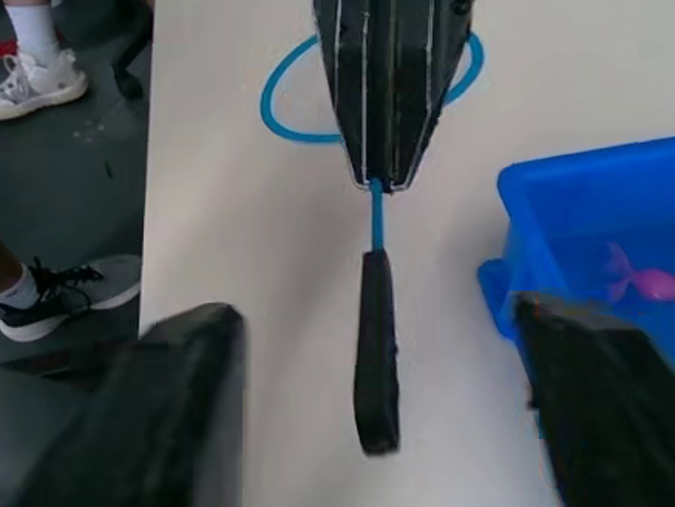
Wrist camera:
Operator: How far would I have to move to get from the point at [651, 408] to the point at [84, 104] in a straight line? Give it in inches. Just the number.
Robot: 55.0
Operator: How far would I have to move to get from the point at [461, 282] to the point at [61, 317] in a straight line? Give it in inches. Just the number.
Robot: 34.3
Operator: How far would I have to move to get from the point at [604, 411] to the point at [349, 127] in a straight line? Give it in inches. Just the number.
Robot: 3.8
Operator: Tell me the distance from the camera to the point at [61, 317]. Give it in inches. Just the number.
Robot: 39.5
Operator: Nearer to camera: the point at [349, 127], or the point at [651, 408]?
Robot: point at [651, 408]
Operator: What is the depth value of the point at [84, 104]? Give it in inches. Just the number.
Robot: 50.9
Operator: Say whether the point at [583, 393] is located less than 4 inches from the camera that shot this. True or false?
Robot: true
